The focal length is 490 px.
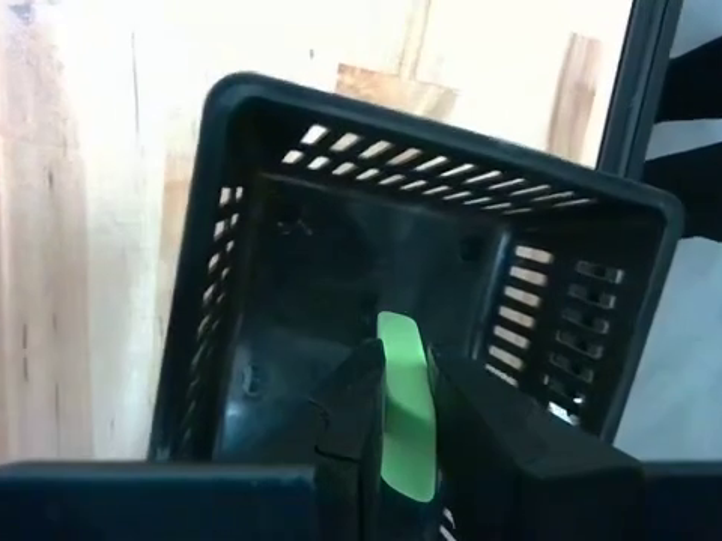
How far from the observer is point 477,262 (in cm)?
16.1

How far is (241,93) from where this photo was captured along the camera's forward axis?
79 millimetres

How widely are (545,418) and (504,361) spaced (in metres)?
0.094

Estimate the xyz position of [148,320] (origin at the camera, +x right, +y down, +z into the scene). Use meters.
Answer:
(-0.061, 0.015, 0.139)

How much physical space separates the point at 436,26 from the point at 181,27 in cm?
7.2

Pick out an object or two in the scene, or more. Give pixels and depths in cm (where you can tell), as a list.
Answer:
- bright green block [400,414]
- black slotted basket [325,239]: 14.6 cm

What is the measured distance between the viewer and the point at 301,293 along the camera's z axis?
0.148 metres

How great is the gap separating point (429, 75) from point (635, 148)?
0.082m

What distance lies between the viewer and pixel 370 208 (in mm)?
148

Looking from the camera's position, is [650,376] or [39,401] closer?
[39,401]

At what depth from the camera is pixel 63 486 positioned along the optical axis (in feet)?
0.116

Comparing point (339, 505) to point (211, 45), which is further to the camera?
point (211, 45)

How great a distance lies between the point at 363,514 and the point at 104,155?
11.1 centimetres

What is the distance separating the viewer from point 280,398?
0.152 meters

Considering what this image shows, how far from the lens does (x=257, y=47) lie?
0.132 metres

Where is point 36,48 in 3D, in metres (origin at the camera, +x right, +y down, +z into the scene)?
(-0.079, -0.054, 0.118)

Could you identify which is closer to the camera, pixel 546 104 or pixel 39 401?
pixel 39 401

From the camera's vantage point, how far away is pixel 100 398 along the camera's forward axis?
14.0cm
